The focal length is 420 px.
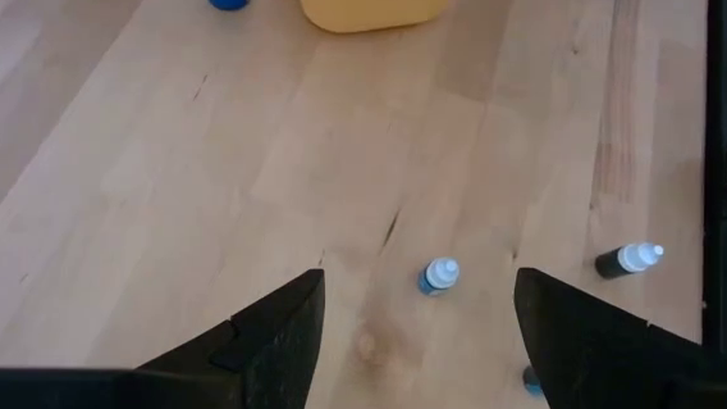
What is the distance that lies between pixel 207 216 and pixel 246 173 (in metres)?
0.04

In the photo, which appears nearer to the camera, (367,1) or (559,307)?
(559,307)

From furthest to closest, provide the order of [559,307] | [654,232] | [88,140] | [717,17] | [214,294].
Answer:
[717,17] → [654,232] → [88,140] → [214,294] → [559,307]

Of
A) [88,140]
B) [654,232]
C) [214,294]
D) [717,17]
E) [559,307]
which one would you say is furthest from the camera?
[717,17]

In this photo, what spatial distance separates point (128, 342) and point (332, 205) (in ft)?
0.48

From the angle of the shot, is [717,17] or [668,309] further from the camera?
[717,17]

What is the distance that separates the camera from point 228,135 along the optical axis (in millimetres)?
293

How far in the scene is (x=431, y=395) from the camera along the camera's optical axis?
0.25m

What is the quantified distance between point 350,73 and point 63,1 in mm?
221

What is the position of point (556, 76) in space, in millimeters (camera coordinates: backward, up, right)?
(-346, 107, 162)

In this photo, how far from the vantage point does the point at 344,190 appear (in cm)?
28.9

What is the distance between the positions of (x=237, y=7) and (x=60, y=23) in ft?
0.42

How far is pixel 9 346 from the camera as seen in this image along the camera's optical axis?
23.3cm

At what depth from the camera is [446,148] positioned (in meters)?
0.31

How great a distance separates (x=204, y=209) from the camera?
0.27 meters

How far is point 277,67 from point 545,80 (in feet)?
0.72

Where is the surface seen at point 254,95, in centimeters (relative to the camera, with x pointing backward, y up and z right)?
(-30.7, 8.0, -8.0)

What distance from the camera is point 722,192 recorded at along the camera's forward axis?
31.6 cm

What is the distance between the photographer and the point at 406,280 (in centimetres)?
27.2

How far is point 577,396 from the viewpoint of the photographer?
7.0 centimetres

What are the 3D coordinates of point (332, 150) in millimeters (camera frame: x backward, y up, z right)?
(-298, 38, -22)

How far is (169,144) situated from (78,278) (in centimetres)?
10.1
